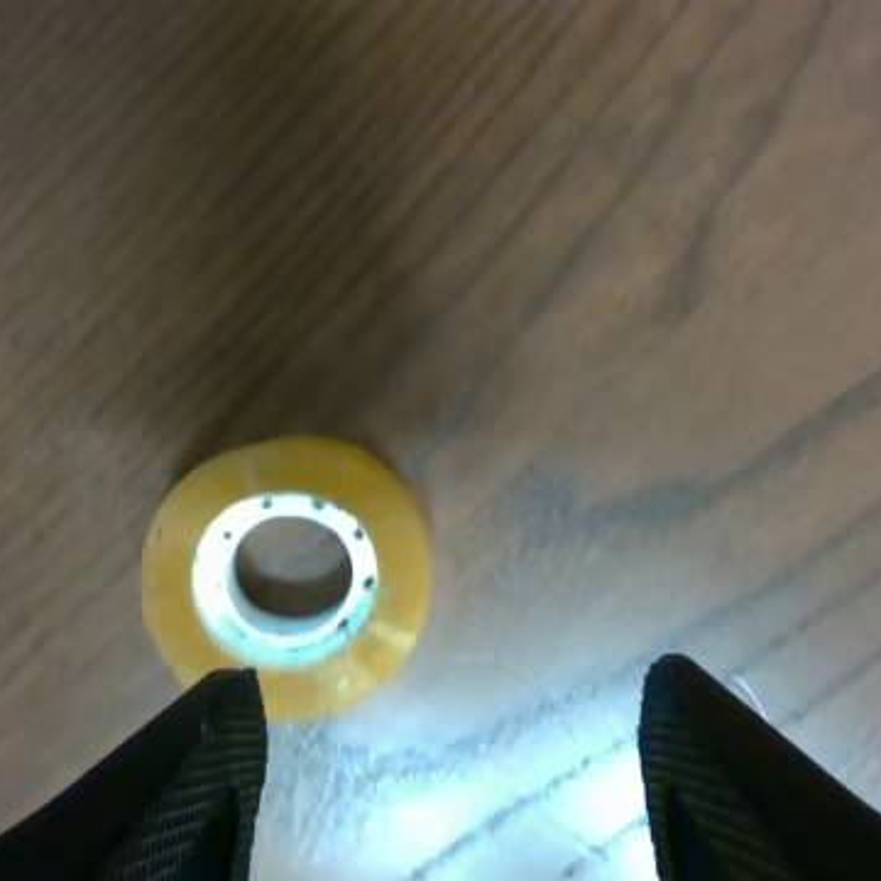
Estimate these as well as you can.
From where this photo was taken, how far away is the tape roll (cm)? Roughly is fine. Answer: 16
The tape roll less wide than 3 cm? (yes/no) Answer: no
